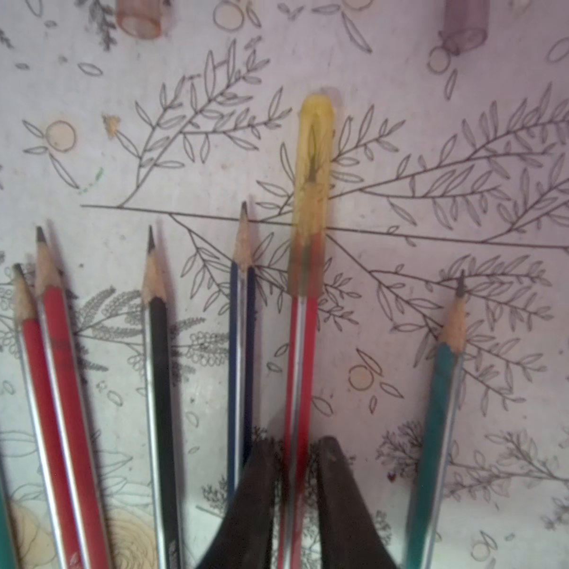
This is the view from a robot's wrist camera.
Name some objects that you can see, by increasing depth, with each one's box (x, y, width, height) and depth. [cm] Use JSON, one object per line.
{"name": "teal pencil", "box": [404, 273, 62, 296], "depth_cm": 9.1}
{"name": "dark blue pencil", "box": [227, 202, 29, 298], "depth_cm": 9.2}
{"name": "black pencil", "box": [142, 228, 40, 341], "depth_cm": 9.7}

